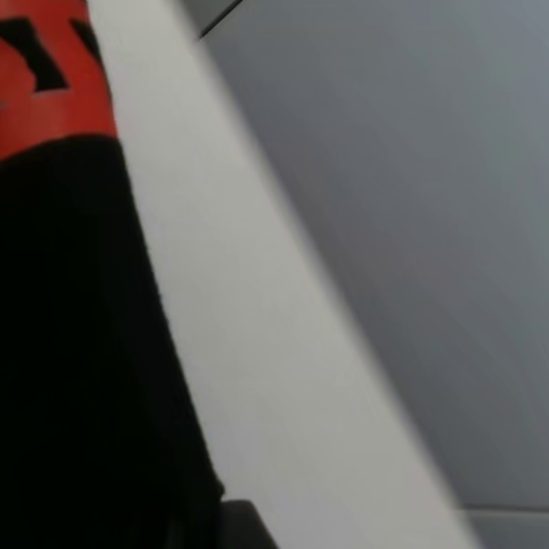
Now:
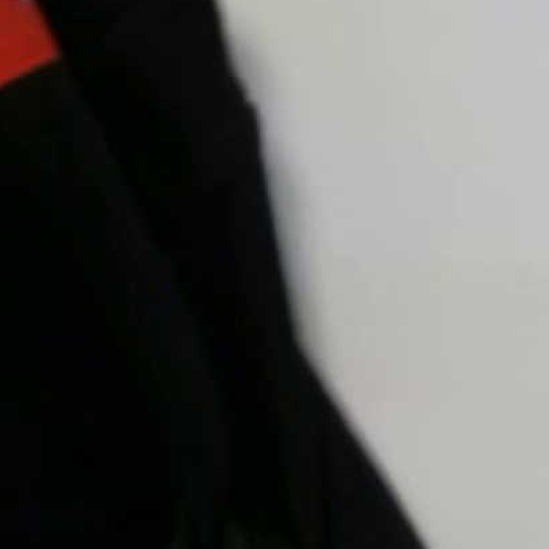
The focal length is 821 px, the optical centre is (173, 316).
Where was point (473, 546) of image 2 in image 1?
out of view
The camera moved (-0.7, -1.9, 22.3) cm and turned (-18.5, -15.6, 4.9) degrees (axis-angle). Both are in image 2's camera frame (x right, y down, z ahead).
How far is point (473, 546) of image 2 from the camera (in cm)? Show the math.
Match in image 1: out of view, so can't triangulate
Depth by eye ≈ 16.9 cm
